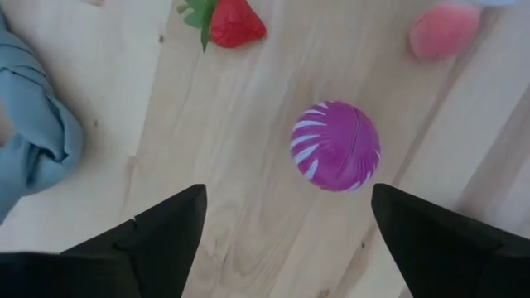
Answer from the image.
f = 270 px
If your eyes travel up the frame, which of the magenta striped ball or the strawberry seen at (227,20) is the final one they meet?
the strawberry
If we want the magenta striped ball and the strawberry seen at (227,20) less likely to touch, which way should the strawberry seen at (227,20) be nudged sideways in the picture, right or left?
left
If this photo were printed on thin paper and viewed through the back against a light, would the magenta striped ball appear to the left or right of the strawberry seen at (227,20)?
left
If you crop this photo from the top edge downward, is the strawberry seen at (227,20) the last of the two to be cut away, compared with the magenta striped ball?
no
